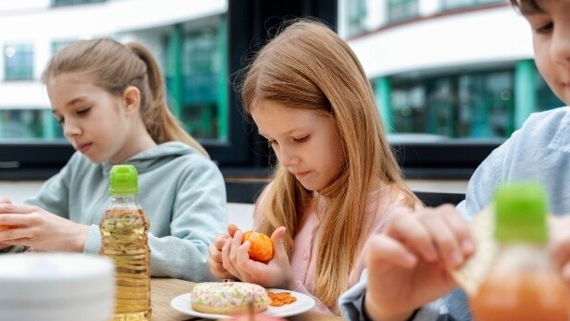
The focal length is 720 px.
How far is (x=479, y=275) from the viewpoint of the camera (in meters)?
0.55

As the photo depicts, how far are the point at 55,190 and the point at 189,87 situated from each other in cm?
87

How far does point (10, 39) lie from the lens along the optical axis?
8.88 ft

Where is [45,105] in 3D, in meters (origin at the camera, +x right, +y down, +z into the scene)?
(-0.88, -0.20, 2.66)

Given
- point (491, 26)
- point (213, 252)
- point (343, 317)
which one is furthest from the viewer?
point (491, 26)

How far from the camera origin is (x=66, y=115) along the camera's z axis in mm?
1800

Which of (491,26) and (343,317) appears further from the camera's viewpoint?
(491,26)

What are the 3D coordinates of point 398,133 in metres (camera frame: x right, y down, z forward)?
(0.40, -0.09, 2.56)

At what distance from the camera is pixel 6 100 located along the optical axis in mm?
2696

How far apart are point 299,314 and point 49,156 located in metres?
1.83

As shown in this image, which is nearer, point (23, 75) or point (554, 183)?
point (554, 183)

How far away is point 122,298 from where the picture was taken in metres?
1.00

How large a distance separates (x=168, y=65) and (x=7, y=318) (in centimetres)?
229

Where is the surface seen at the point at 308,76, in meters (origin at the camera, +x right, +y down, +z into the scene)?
(0.05, -0.16, 1.40)

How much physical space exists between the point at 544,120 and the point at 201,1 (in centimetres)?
184

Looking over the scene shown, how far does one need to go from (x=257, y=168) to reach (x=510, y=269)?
213cm

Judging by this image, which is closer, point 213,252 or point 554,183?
point 554,183

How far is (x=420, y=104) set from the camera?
8.31 feet

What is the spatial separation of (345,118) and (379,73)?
124 centimetres

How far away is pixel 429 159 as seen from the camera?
2456 millimetres

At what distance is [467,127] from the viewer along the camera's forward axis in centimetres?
249

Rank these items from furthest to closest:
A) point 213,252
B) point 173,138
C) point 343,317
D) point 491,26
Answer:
point 491,26 → point 173,138 → point 213,252 → point 343,317

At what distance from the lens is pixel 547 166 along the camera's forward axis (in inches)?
41.2
